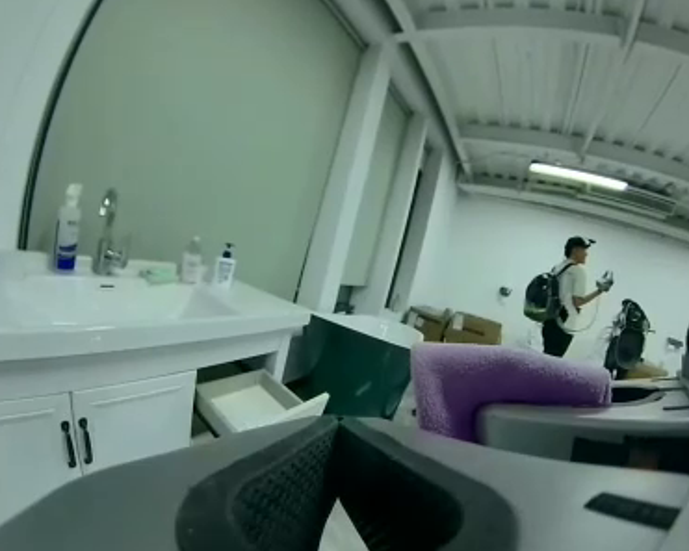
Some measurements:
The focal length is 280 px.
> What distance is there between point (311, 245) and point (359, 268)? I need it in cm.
Straight line: 81.2 centimeters.
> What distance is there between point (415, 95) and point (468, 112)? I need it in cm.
Straight line: 91.8 centimeters.
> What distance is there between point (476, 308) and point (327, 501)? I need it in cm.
Straight line: 477.3 centimeters.
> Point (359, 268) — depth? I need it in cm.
264.8 centimeters from the camera.
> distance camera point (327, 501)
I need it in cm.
About 8.6 centimeters.
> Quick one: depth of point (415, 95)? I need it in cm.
238.0 centimeters, roughly.
